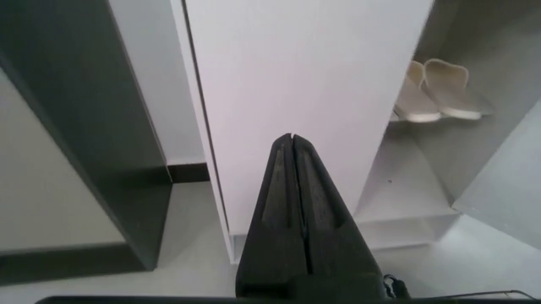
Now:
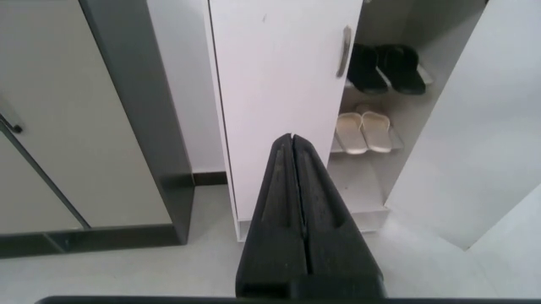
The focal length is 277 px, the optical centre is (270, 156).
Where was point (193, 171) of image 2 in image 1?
[168, 163]
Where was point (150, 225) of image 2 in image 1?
[92, 244]
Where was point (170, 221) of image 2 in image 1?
[122, 239]
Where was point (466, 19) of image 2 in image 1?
out of view
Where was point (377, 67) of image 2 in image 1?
out of view
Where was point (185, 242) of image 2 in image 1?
[153, 266]
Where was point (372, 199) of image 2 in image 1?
[431, 197]
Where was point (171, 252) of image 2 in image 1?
[132, 281]
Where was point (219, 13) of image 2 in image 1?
out of view
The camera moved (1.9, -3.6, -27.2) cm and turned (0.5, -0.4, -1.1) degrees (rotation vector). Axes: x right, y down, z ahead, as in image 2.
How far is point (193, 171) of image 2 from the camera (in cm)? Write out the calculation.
Match in image 1: (168, 163)
Lens distortion: small
Without the rotation = (168, 163) rotated by (-0.5, 0.4, 1.1) degrees = (170, 163)
Disparity in x = 170 - 193 = -23 px
Pixels from centre = 170 - 270 = -100 px
Depth = (focal length · move right - pixels from centre · move ahead) / disparity = (277 · 1.9 - (-100) · (-27.2)) / (-23) = (526.3 - 2720) / (-23) = -2193.7 / (-23) = 95.4 cm
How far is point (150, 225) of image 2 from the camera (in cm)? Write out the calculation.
Match in image 1: (92, 244)
Lens distortion: small
Without the rotation = (92, 244) rotated by (-0.5, 0.4, 1.1) degrees = (93, 243)
Disparity in x = 93 - 150 = -57 px
Pixels from centre = 93 - 270 = -177 px
Depth = (focal length · move right - pixels from centre · move ahead) / disparity = (277 · 1.9 - (-177) · (-27.2)) / (-57) = (526.3 - 4814.4) / (-57) = -4288.1 / (-57) = 75.2 cm
